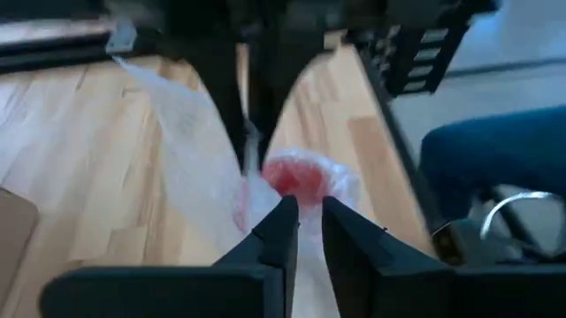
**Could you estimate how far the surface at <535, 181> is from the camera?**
Roughly 540 millimetres from the viewpoint.

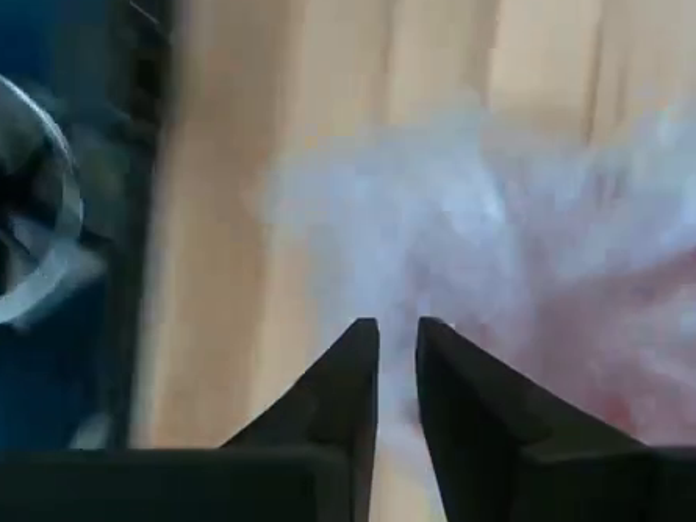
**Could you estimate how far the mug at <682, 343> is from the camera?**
Roughly 217 millimetres from the viewpoint.

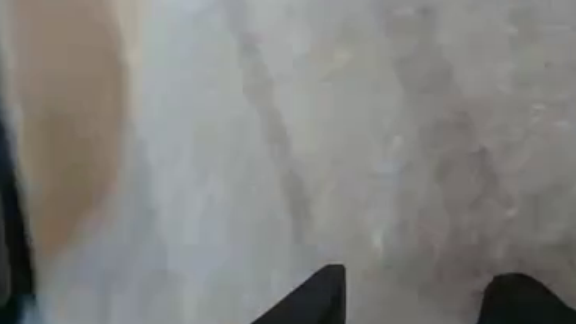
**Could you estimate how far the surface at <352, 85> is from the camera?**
Roughly 134 millimetres from the viewpoint.

